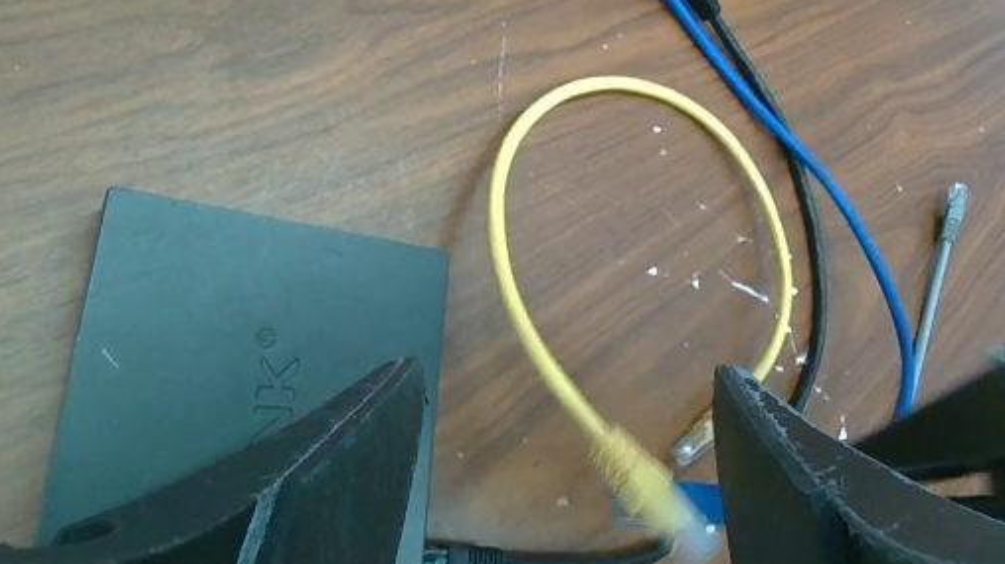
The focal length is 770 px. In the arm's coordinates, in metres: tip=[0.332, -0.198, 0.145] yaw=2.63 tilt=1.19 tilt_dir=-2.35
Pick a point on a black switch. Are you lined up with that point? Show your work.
Black switch: at (220, 303)
Where the gripper would land if it went straight down: (352, 414)
Error right in the picture: about -0.048 m
Error up in the picture: about 0.027 m
Picture right, in the arm's axes = (cos(yaw), sin(yaw)) = (cos(2.63), sin(2.63)) = (-0.872, 0.490)
Picture up, in the arm's axes = (-sin(yaw), cos(yaw)) = (-0.490, -0.872)
Move = error right * picture right + error up * picture up = -0.048 * (-0.872, 0.490) + 0.027 * (-0.490, -0.872) = (0.029, -0.047) m
Goal = tip + move = (0.332, -0.198) + (0.029, -0.047) = (0.361, -0.245) m
Distance to move = sqrt(0.029^2 + (-0.047)^2) = 0.055 m
Lined up (within 0.02 m)? 0.055 >= 0.02, so no
